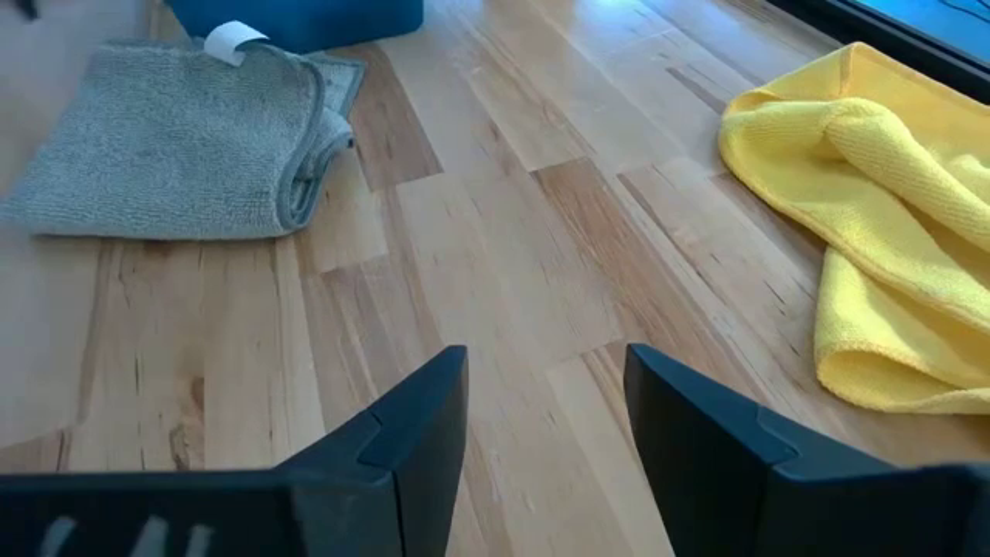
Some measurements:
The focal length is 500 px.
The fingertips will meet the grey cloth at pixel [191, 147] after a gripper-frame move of 6.9 in to the left, 1.1 in up and 6.9 in forward.
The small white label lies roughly 11.1 in from the fingertips.
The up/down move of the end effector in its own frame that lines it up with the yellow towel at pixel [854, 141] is 1.3 in up.
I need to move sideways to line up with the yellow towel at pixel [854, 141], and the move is 6.6 in to the right.
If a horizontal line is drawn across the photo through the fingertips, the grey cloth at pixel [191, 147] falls above it.
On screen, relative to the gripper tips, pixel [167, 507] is lower.
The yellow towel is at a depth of 9.9 in.
